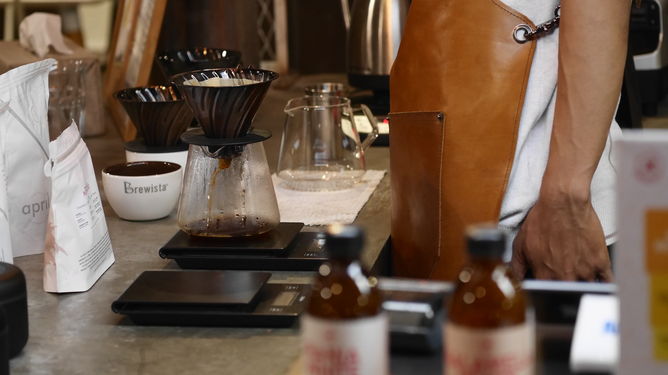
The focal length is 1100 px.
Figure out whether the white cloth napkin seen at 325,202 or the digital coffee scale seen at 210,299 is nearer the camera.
the digital coffee scale
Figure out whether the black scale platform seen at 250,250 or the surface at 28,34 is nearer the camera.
the black scale platform seen at 250,250
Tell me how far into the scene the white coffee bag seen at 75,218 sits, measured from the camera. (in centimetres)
111.1 centimetres
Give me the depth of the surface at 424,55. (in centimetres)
121.0 centimetres
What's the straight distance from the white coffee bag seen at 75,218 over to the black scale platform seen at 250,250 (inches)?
7.6 inches
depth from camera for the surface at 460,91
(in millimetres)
1194 millimetres
